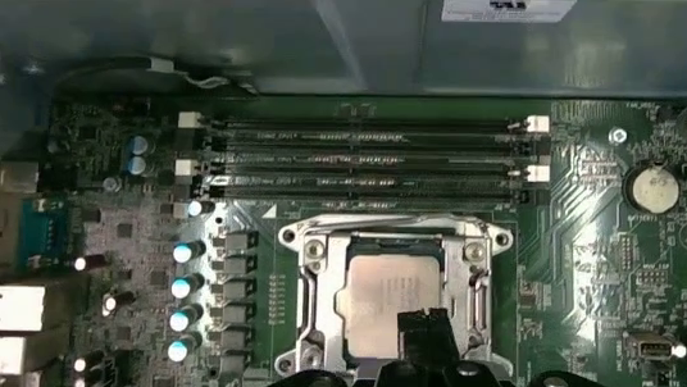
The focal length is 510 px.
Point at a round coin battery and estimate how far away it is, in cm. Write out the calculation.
Location: (654, 190)
Edge pixels: (624, 190), (679, 190)
Apparent size = 679 - 624 = 55 px
Real size ≈ 2.3 cm
Distance = focal length · real size / apparent size = 510 · 2.3 / 55 = 21.3 cm
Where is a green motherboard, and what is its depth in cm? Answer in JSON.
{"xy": [603, 247], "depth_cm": 22.3}
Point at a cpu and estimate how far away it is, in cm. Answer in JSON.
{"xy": [395, 296], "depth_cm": 21.5}
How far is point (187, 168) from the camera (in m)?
0.21
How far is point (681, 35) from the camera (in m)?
0.14
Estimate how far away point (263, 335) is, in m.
0.22
